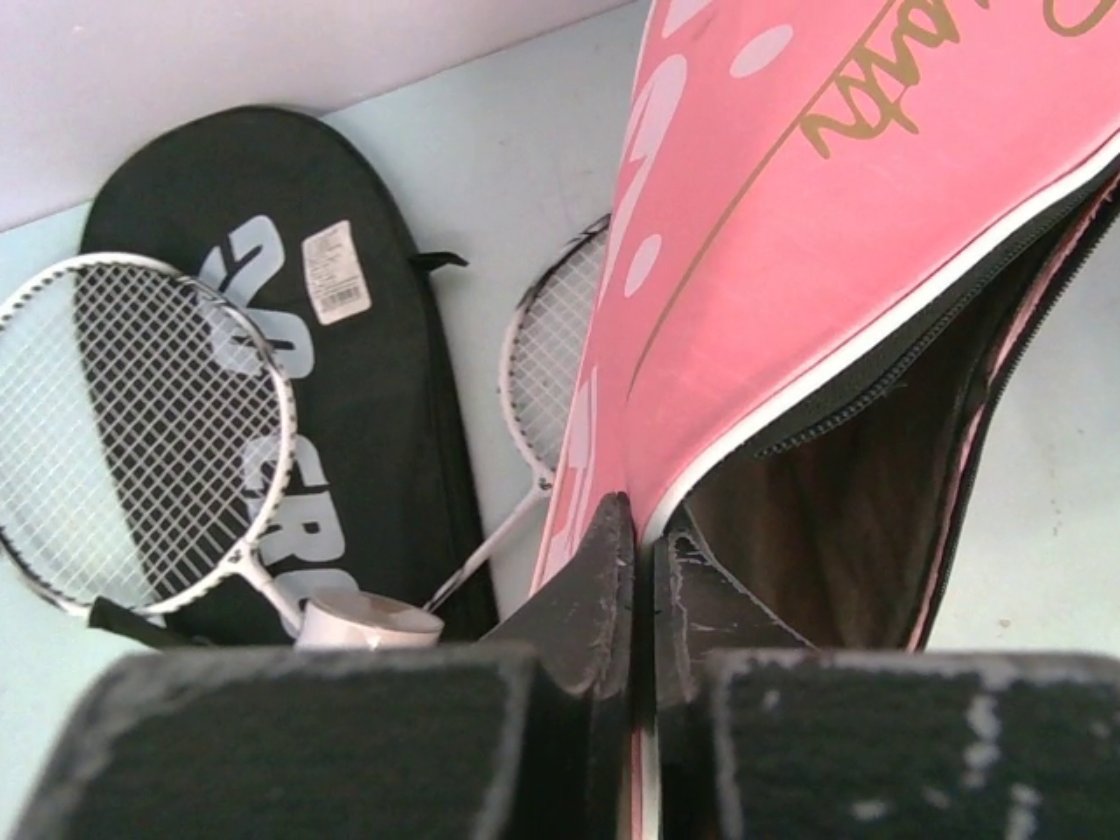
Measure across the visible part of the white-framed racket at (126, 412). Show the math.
True size ≈ 22.6 cm
Edge pixels: (126, 254), (126, 608)
Size in the image = 608 - 254 = 354 px
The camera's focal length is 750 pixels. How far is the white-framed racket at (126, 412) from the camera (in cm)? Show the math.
Depth = focal length × true size / size in the image = 750 × 22.6 / 354 = 47.9 cm
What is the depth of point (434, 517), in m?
0.435
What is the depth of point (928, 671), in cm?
3.4
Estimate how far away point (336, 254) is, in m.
0.465
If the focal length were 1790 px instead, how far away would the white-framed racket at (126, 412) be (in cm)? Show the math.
Depth = focal length × true size / size in the image = 1790 × 22.6 / 354 = 114.3 cm
